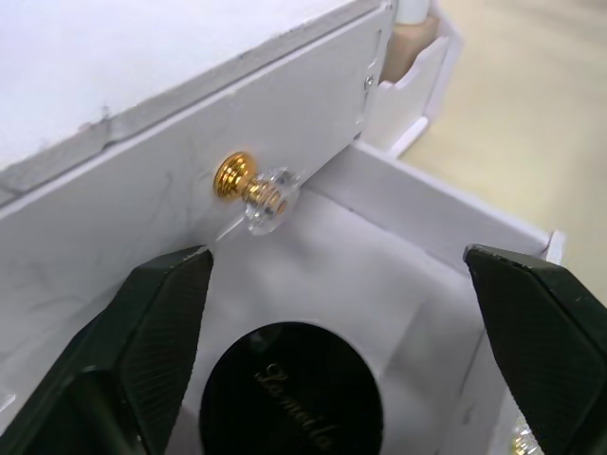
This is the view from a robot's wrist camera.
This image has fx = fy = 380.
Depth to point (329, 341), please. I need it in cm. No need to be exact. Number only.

10

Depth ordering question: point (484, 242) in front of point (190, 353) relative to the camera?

no

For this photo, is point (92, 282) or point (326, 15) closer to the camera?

point (92, 282)

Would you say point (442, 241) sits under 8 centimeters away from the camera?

no

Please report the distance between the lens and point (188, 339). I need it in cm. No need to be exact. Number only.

8

